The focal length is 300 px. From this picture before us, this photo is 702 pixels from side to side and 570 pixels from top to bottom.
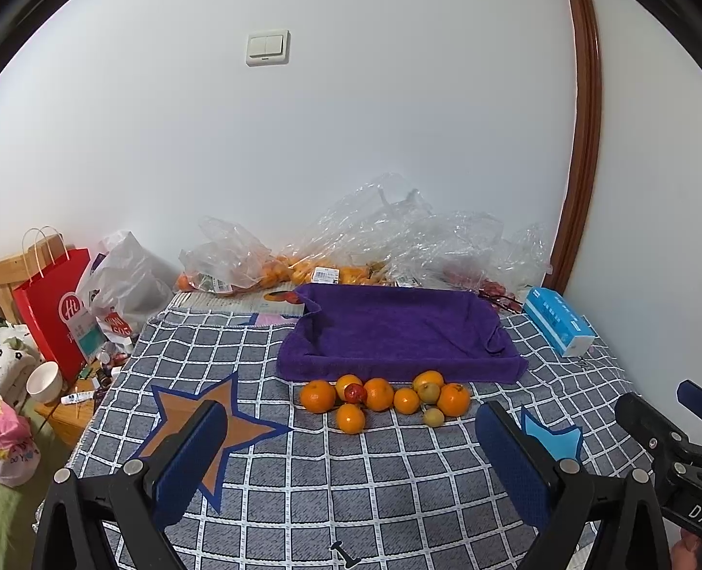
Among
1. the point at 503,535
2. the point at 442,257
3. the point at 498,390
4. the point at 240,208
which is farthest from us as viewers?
the point at 240,208

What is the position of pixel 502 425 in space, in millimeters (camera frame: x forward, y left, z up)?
(84, -52, -46)

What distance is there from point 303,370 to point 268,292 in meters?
0.252

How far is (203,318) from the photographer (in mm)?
473

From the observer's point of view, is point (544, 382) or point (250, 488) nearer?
point (250, 488)

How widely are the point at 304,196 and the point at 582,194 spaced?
72.1cm

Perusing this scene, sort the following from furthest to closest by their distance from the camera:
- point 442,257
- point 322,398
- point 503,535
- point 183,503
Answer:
1. point 442,257
2. point 322,398
3. point 503,535
4. point 183,503

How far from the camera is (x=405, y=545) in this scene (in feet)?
0.615

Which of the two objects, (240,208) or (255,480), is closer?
(255,480)

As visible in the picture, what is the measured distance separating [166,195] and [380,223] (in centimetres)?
49.8

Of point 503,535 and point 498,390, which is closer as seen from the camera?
point 503,535

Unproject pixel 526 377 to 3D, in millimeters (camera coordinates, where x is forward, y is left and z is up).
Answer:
(397, -279, -139)

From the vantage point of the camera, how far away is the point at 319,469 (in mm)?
256

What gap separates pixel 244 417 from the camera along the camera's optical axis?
0.309 metres

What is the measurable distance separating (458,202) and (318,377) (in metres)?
0.513

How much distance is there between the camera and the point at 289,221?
2.112 ft

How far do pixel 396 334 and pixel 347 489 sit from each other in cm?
27.9

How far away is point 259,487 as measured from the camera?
230mm

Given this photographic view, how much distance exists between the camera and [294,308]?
53.3 centimetres

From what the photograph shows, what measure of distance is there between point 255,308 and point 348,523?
15.68 inches

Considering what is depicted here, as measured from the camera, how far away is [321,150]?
1.909 ft

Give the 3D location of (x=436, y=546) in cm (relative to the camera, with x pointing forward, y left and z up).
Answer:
(18.6, -8.0, -23.6)

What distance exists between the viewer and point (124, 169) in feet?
1.744
